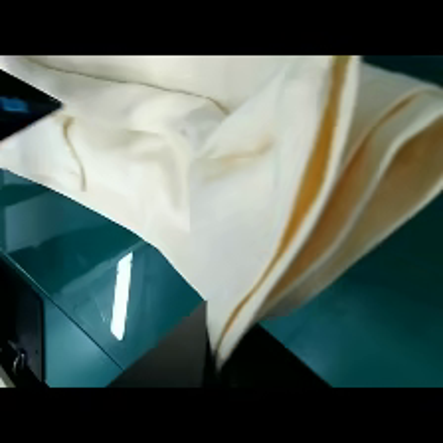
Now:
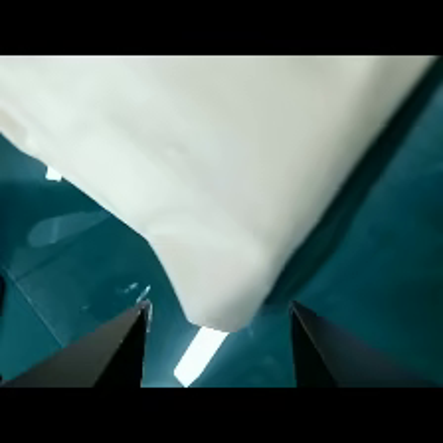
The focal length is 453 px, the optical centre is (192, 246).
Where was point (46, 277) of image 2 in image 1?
[54, 270]
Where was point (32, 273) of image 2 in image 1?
[46, 273]
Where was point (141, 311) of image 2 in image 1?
on the gripper
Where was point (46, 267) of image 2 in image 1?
[52, 262]
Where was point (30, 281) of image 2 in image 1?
[47, 281]
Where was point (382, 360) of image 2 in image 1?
on the gripper
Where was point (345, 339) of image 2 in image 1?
on the gripper
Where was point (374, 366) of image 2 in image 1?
on the gripper
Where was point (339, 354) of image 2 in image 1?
on the gripper
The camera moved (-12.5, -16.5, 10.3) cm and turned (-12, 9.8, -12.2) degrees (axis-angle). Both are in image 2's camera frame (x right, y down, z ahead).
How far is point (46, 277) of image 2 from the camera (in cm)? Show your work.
Same point in image 1: (54, 270)
Lens distortion: small
Without the rotation = (54, 270) rotated by (12, -9.8, 12.2) degrees = (-31, 132)
Disparity in y = 132 - 277 = -145 px
Pixels from centre = 132 - 246 = -114 px
Depth = (focal length × move down - pixels from centre × move ahead) / disparity = (453 × (-16.5) - (-114) × 10.3) / (-145) = (-7474.5 - (-1174.2)) / (-145) = -6300.3 / (-145) = 43.5 cm
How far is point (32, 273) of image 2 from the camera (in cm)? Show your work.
Same point in image 1: (46, 273)
Lens distortion: small
Without the rotation = (46, 273) rotated by (12, -9.8, 12.2) degrees = (-41, 133)
Disparity in y = 133 - 273 = -140 px
Pixels from centre = 133 - 246 = -113 px
Depth = (focal length × move down - pixels from centre × move ahead) / disparity = (453 × (-16.5) - (-113) × 10.3) / (-140) = (-7474.5 - (-1163.9)) / (-140) = -6310.6 / (-140) = 45.1 cm
